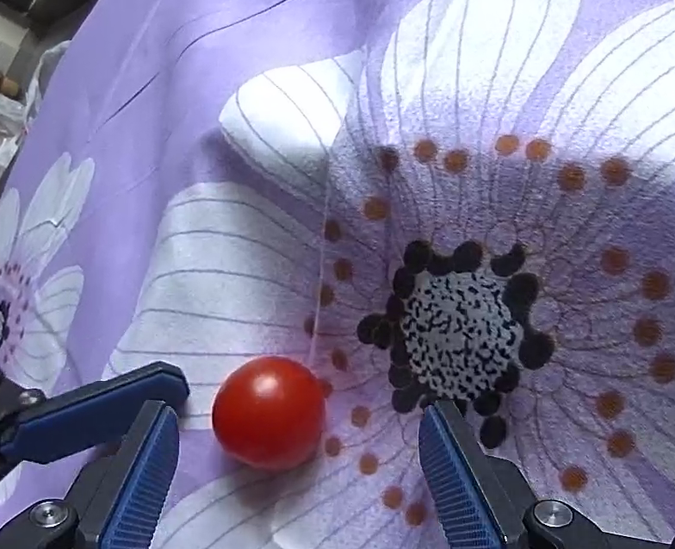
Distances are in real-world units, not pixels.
**Please give distance of the point at (617, 531) from the point at (263, 383).**
Approx. 97 millimetres

**Are the camera and the point at (482, 274) less than 60 millimetres apart? True or false?**
False

**Need depth of the point at (0, 45) from the camera.**
Approx. 1815 millimetres

**How far into the scene is the point at (501, 60), counting from the camera?**
Approx. 127 millimetres

**is the camera less than 700 millimetres away from the point at (29, 225)
True or false?**
True

